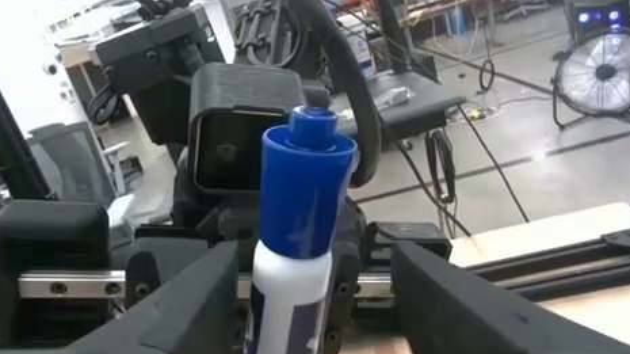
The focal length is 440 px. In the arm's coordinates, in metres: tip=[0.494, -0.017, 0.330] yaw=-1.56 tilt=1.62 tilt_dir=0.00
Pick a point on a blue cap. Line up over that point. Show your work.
Blue cap: at (305, 185)
Where the gripper would land: (314, 255)
Offset right in the image ≈ 0.002 m
Offset up in the image ≈ -0.014 m (measured parallel to the ground, though from here the point appears above the landing spot)
Image right, in the arm's axes = (cos(yaw), sin(yaw)) = (cos(-1.56), sin(-1.56)) = (0.011, -1.000)
Image up, in the arm's axes = (-sin(yaw), cos(yaw)) = (1.000, 0.011)
Move = offset right × image right + offset up × image up = 0.002 × (0.011, -1.000) + (-0.014) × (1.000, 0.011) = (-0.014, -0.002) m
Goal = tip + move = (0.494, -0.017) + (-0.014, -0.002) = (0.480, -0.019) m
Distance to move = √((-0.014)² + (-0.002)²) = 0.014 m
Lined up already (within 0.02 m)? 0.014 < 0.02, so yes
